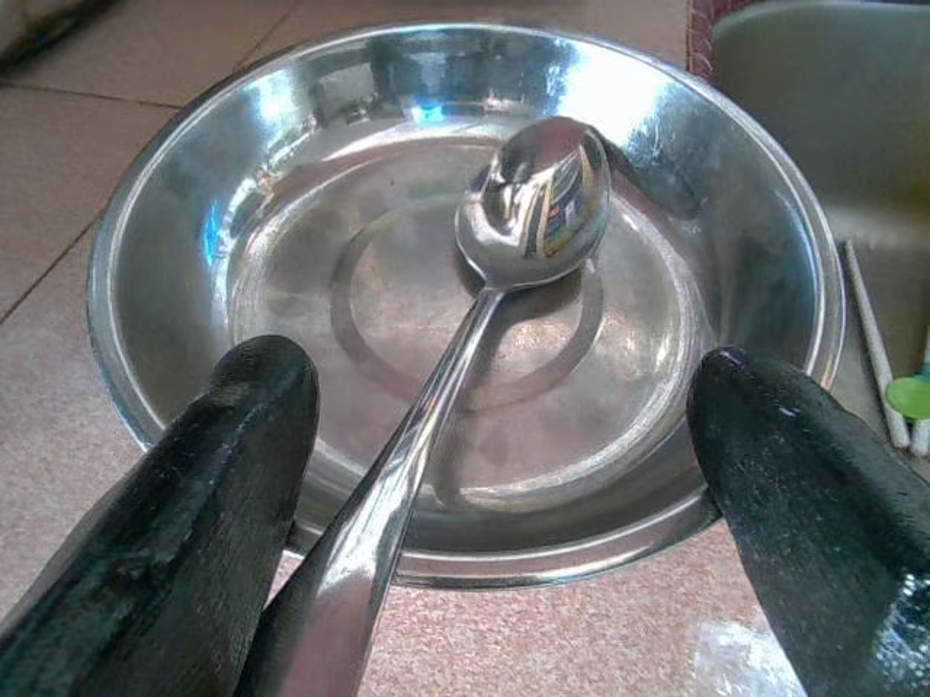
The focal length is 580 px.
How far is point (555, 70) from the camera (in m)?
0.175
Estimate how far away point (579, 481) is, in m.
0.129
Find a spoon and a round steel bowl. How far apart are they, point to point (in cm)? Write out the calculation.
Spoon: pixel (534, 243), depth ≈ 15.0 cm
Round steel bowl: pixel (288, 209), depth ≈ 17.2 cm
Gap in the image plane ≈ 7.1 cm
Depth gap = 17.2 - 15.0 = 2.2 cm
Distance = √(gap in the image plane² + depth gap²) = √(7.1² + 2.2²) = 7.4 cm
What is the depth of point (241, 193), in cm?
16.5
